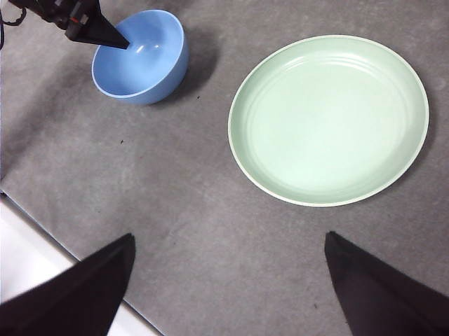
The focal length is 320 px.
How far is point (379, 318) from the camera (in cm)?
8.6
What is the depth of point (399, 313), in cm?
7.7
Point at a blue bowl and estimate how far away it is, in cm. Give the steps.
Position in the image: (142, 73)
Edges: (112, 97), (177, 20)
Size in pixels = sqrt((177 - 112)^2 + (97 - 20)^2) = 101 px
Real size: about 13.0 cm
Depth = focal length * real size / size in pixels = 320 * 13.0 / 101 = 41.2 cm
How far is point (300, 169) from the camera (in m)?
0.339
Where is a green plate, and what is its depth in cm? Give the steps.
Position in the image: (330, 115)
Edges: (229, 121), (428, 121)
Size in pixels = 428 - 229 = 199 px
Real size: about 19.8 cm
Depth = focal length * real size / size in pixels = 320 * 19.8 / 199 = 31.8 cm
